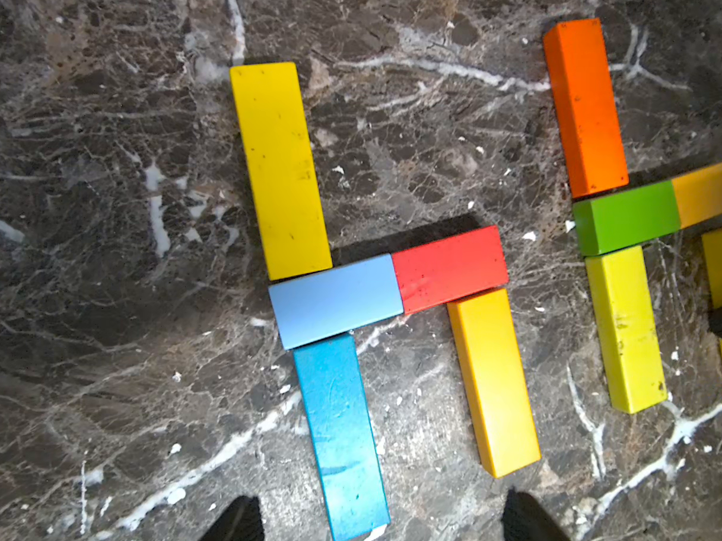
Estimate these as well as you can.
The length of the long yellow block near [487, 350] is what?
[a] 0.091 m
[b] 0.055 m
a
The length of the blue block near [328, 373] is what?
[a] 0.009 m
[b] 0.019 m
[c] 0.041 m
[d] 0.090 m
d
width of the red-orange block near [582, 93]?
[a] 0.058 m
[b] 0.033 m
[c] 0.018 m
b
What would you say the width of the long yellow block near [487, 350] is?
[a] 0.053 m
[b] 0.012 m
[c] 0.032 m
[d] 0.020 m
c
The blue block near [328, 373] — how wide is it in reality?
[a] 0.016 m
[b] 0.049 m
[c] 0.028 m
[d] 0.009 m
c
